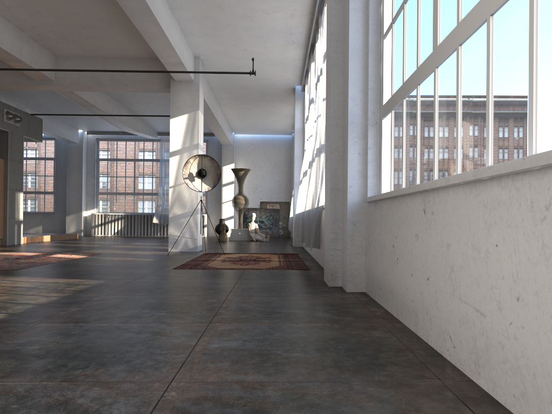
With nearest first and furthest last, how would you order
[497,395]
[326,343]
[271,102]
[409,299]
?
[497,395]
[326,343]
[409,299]
[271,102]

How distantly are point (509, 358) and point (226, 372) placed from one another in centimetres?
112

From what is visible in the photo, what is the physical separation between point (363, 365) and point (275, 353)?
0.45m

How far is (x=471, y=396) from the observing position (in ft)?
5.89

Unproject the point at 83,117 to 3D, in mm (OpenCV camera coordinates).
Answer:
(-6949, -3275, 15602)

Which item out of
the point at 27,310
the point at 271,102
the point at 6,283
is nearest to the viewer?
the point at 27,310

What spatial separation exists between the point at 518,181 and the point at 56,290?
4.08 metres

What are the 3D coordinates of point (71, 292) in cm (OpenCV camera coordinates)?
(-199, 66, 423)

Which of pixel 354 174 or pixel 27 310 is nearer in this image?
pixel 27 310

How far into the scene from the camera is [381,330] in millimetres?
2874

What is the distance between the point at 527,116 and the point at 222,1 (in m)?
6.48

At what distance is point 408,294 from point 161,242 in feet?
36.8

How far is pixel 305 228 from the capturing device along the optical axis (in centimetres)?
673

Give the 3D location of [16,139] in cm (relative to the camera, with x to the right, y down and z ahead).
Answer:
(-685, -190, 1169)

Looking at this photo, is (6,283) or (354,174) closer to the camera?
(354,174)

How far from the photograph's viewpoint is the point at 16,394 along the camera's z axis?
69.6 inches

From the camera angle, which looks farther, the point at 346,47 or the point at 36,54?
the point at 36,54

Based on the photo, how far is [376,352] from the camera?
2.38 metres

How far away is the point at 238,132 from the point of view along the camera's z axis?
18.0 meters

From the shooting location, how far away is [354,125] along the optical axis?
14.5 feet

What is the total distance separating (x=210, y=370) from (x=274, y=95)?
37.1 ft

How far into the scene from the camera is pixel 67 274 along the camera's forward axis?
5.62m

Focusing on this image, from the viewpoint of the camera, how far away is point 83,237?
16068 millimetres
